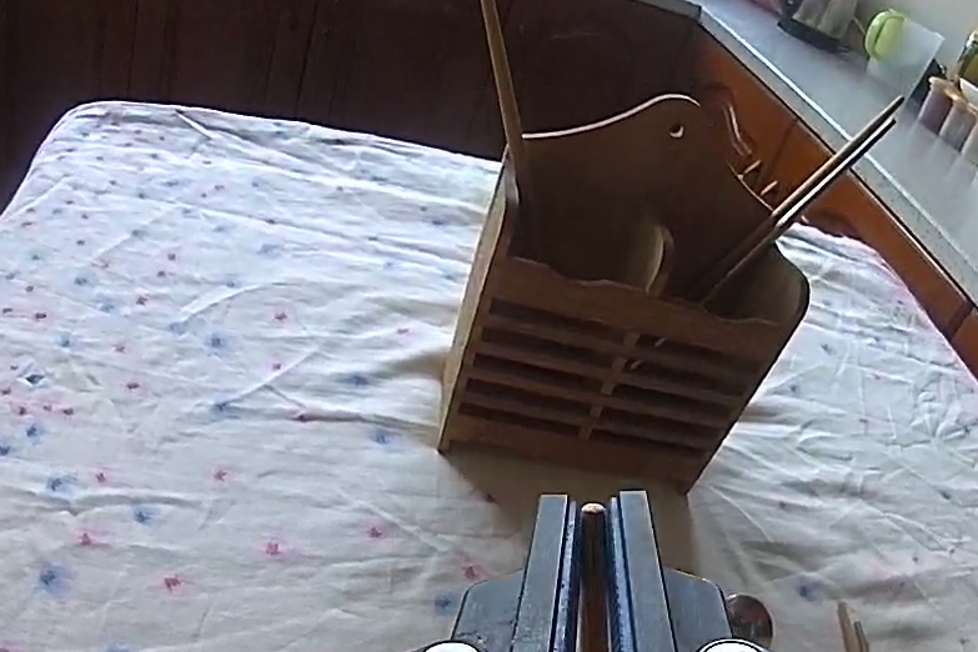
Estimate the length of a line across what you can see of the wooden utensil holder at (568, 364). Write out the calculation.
Actual span ≈ 18.8 cm
Edge pixels: (605, 470), (663, 97)
Span in pixels = sqrt((663 - 605)^2 + (470 - 97)^2) = 377 px
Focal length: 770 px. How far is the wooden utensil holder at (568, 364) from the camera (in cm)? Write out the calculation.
Distance from the camera = focal length * actual span / span in pixels = 770 * 18.8 / 377 = 38.4 cm
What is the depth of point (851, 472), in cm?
47.4
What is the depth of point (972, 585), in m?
0.421
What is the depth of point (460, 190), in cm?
57.9
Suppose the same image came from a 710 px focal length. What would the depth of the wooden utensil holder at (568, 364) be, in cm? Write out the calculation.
Distance from the camera = focal length * actual span / span in pixels = 710 * 18.8 / 377 = 35.4 cm
